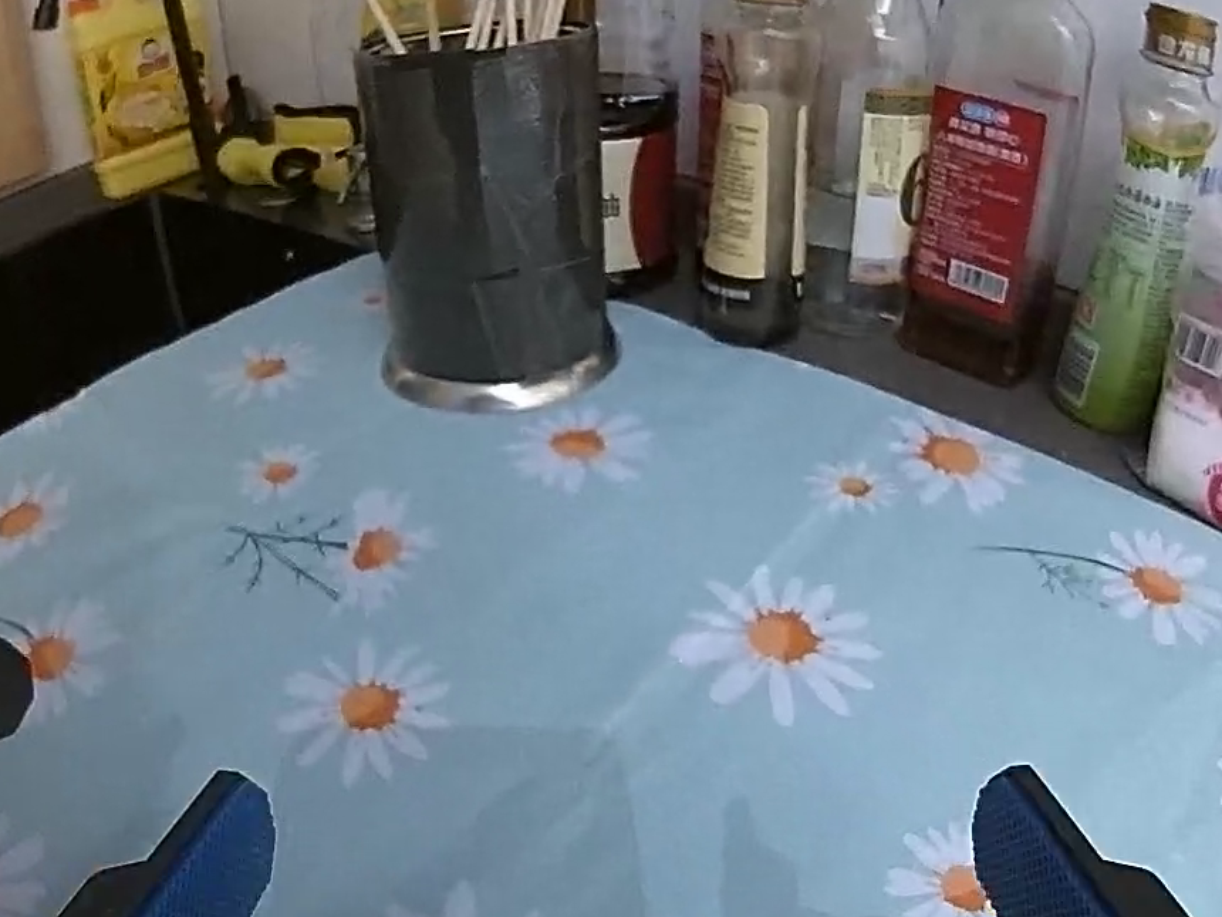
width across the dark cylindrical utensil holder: 10 centimetres.
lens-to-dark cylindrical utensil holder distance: 32 centimetres.
